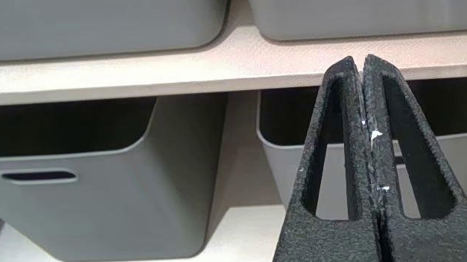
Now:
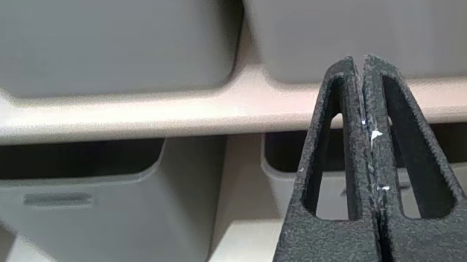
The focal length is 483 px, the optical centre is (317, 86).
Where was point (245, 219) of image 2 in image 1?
[244, 204]
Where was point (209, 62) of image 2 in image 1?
[197, 19]
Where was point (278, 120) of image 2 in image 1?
[275, 80]
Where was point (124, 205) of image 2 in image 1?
[111, 183]
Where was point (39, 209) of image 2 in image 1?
[20, 188]
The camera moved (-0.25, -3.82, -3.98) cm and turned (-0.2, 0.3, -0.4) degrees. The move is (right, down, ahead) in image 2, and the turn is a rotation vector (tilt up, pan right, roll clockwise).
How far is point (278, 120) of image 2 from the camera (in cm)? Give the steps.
In image 1: (275, 80)
Lens distortion: small
Without the rotation = (275, 80) rotated by (0.2, -0.3, 0.4) degrees = (272, 78)
Shift in y = 78 - 120 = -42 px
Pixels from centre = 78 - 86 = -8 px
Depth = (focal length * move down - pixels from centre * move ahead) / shift = (483 * (-3.82) - (-8) * (-3.98)) / (-42) = (-1845.06 - 31.84) / (-42) = -1876.9 / (-42) = 44.7 cm
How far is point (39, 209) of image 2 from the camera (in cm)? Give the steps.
In image 1: (20, 188)
Lens distortion: small
Without the rotation = (20, 188) rotated by (0.2, -0.3, 0.4) degrees = (16, 184)
Shift in y = 184 - 209 = -25 px
Pixels from centre = 184 - 86 = 98 px
Depth = (focal length * move down - pixels from centre * move ahead) / shift = (483 * (-3.82) - 98 * (-3.98)) / (-25) = (-1845.06 - (-390.04)) / (-25) = -1455.02 / (-25) = 58.2 cm
